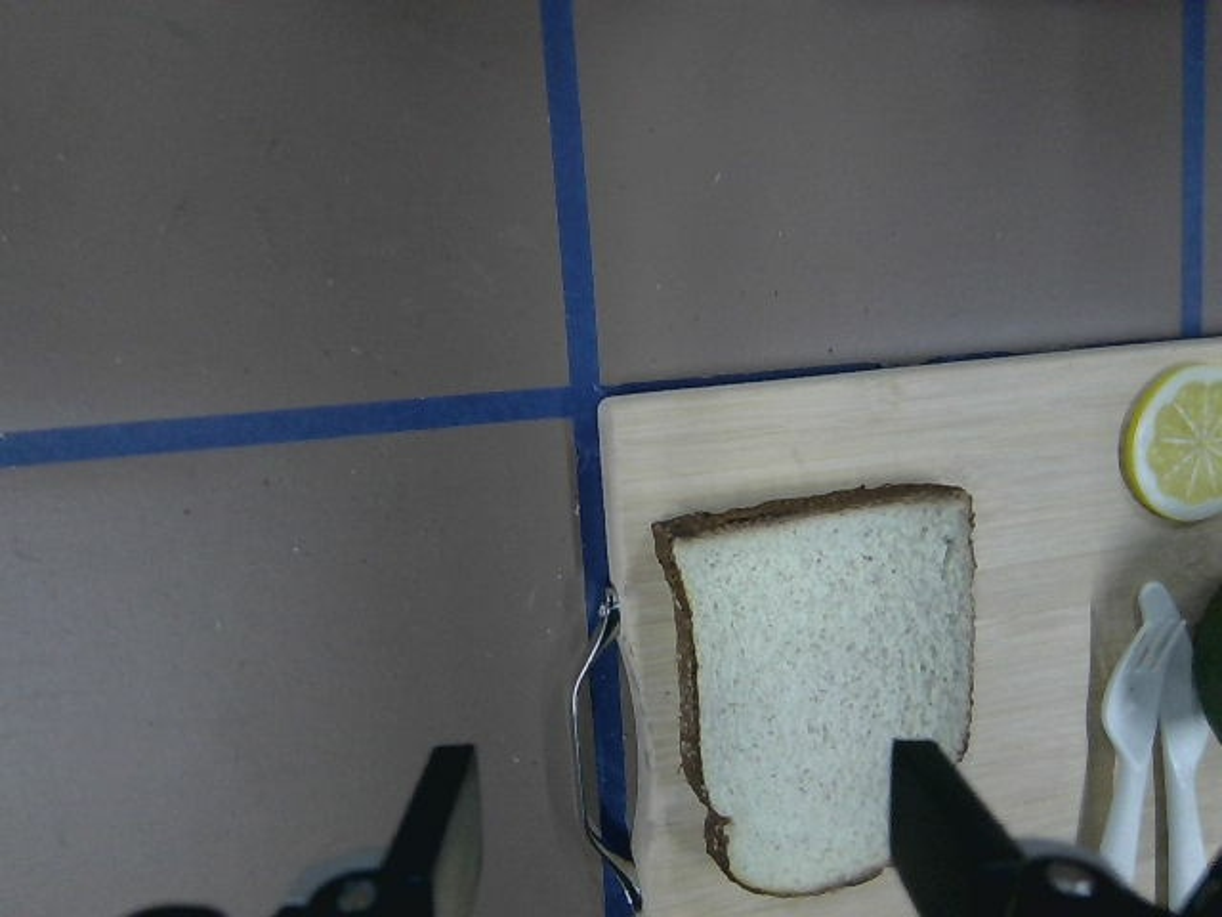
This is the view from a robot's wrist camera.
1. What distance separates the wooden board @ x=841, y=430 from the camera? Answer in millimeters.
297 mm
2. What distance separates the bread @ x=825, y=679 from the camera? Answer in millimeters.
295 mm
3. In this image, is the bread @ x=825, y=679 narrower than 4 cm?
No
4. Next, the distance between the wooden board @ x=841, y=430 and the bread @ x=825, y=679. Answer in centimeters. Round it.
8 cm
